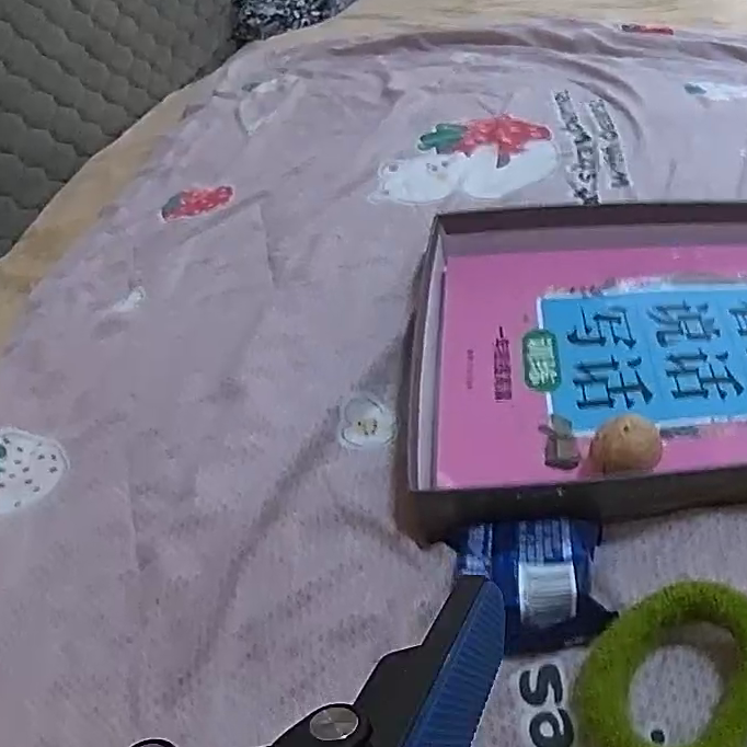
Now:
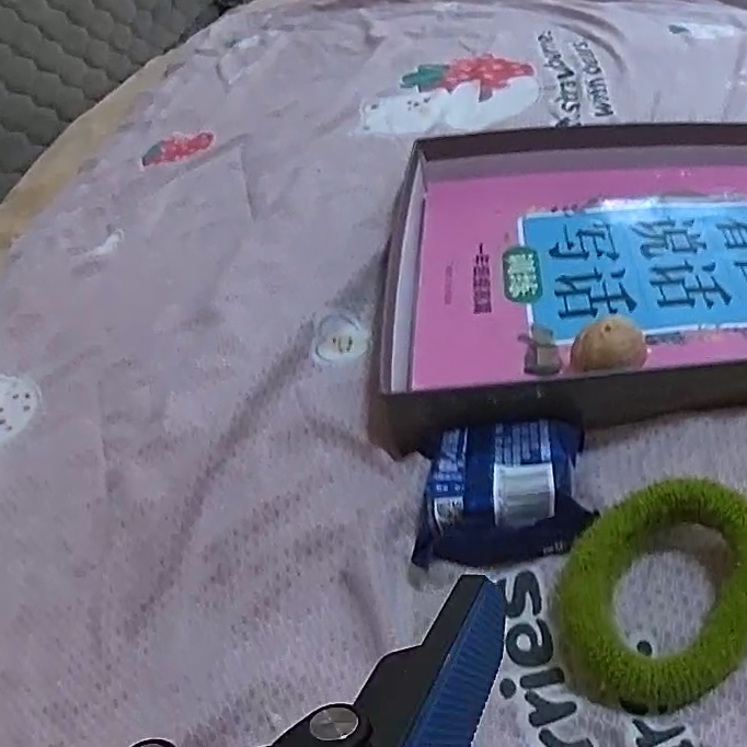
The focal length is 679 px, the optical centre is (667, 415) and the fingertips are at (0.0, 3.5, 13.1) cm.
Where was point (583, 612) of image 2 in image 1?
[603, 708]
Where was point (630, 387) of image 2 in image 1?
[646, 487]
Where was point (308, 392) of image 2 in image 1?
[335, 477]
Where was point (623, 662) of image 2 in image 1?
out of view
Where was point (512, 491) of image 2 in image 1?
[536, 590]
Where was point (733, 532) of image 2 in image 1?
[741, 634]
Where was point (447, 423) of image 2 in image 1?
[473, 517]
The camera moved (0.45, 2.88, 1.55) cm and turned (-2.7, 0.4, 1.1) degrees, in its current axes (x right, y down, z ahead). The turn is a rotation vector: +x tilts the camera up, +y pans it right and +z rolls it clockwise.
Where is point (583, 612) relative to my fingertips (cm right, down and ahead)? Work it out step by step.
Same point in image 1: (603, 708)
Lens distortion: too large to triangulate
Estimated depth ~ 20.6 cm
Right of the camera ~ -2.7 cm
Down from the camera ~ 6.2 cm
Offset = (right, down, depth) - fingertips = (-2.7, 6.2, 20.6) - (0.0, 3.5, 13.1) = (-2.7, 2.7, 7.5) cm
Between the fingers? no
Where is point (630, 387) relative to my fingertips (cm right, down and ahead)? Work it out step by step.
Same point in image 1: (646, 487)
Lens distortion: small
With the camera's turn undone = (646, 487) rotated by (2.7, -0.4, -1.1) degrees = (642, 455)
Shift in y = 455 - 387 = 68 px
Pixels from centre = 455 - 415 = 40 px
Depth = (focal length * move down - pixels from centre * move ahead) / shift = (679 * 2.88 - 40 * 1.55) / 68 = (1955.52 - 62) / 68 = 1893.52 / 68 = 27.8 cm
Right of the camera = (x - centre x) * depth / focal length = (630 - 667) * 27.8 / 679 = -1.5 cm
Down from the camera = (y - centre y) * depth / focal length = (387 - 415) * 27.8 / 679 = -1.1 cm
Offset = (right, down, depth) - fingertips = (-1.5, -1.1, 27.8) - (0.0, 3.5, 13.1) = (-1.5, -4.6, 14.7) cm
Between the fingers? no
